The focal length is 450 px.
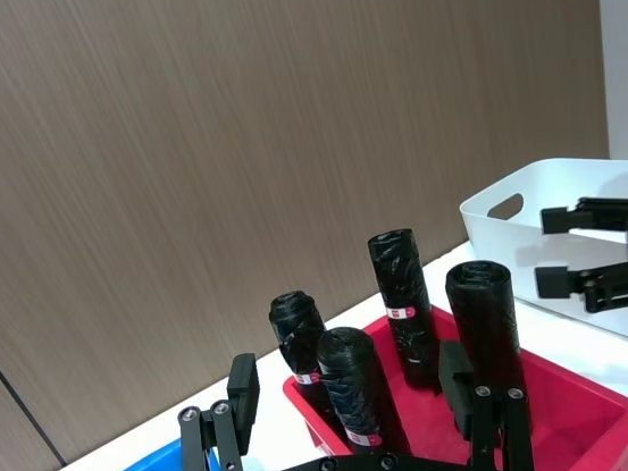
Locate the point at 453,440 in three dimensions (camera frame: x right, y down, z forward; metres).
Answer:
(0.125, 0.184, 0.403)

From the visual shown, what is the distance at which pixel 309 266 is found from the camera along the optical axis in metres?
0.618

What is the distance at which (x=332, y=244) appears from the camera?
2.050ft

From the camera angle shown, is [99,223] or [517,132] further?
[517,132]

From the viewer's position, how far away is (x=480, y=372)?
353 mm

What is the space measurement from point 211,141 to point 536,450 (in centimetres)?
44.8

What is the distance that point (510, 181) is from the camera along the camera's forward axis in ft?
1.982

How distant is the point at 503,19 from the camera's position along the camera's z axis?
661mm

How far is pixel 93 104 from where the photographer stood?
0.468 m

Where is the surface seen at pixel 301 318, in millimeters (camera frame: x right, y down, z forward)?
(-10, 70, 381)

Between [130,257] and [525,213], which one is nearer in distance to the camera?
[130,257]

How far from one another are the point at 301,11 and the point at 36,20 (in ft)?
0.924

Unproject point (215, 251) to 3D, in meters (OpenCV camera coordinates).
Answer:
(-0.121, 0.019, 0.557)

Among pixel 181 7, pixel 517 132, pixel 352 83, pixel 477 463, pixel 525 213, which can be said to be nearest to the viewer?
pixel 477 463

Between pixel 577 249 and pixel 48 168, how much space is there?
21.21 inches

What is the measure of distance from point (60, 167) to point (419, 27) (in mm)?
485

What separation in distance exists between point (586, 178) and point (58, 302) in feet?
2.214

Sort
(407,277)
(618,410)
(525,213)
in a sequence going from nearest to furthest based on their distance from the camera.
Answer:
(618,410) → (407,277) → (525,213)

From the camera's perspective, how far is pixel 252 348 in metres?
0.609

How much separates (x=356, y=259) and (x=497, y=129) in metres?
0.319

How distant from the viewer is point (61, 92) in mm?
454

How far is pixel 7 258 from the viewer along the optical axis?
46.8cm

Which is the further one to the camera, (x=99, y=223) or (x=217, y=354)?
(x=217, y=354)
